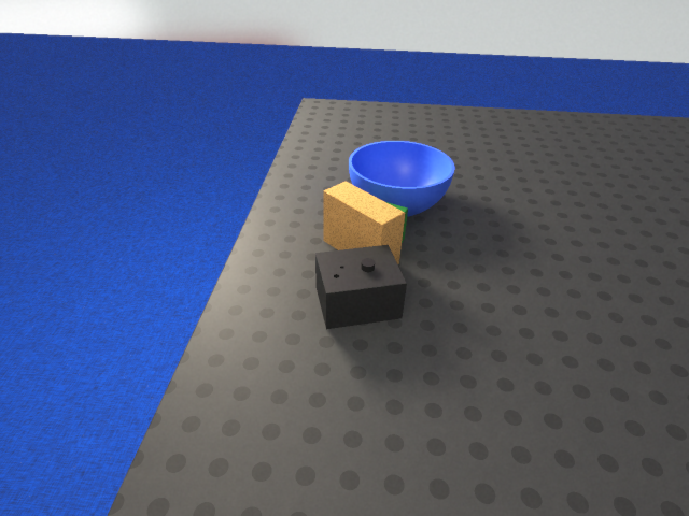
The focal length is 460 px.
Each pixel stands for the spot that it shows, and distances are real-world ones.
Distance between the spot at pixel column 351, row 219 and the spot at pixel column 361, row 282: 10.9 cm
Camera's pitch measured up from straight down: 52 deg
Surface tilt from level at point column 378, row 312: 90 deg
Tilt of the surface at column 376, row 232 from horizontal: 90 deg
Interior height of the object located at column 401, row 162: 6.9 cm
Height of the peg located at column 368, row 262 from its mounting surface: 0.8 cm
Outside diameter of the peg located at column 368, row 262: 1.5 cm
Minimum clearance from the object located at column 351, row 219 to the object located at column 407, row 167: 3.4 cm
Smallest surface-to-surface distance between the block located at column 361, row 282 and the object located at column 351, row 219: 0.4 cm
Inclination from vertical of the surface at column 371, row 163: 22 deg
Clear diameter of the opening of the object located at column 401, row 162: 14.6 cm
